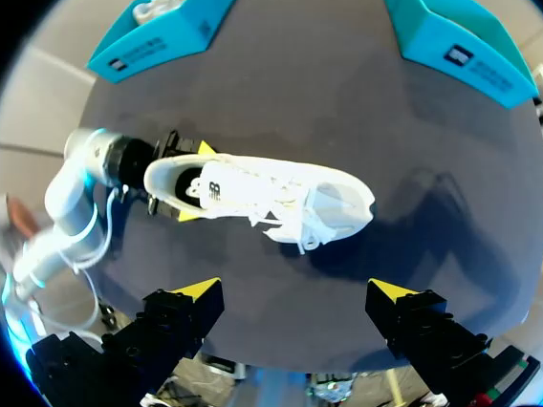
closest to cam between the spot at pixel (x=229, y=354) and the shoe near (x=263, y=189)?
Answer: the shoe near (x=263, y=189)
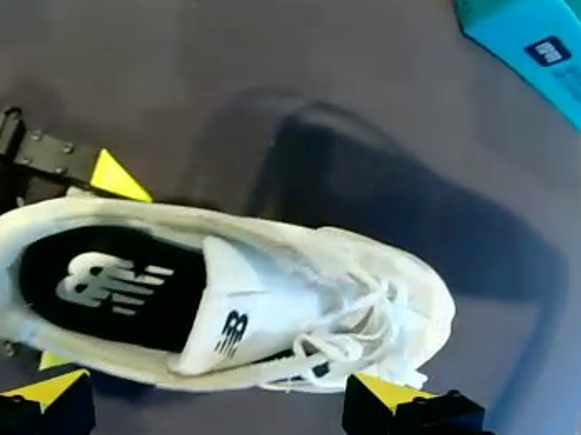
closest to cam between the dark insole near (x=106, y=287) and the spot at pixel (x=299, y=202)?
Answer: the dark insole near (x=106, y=287)
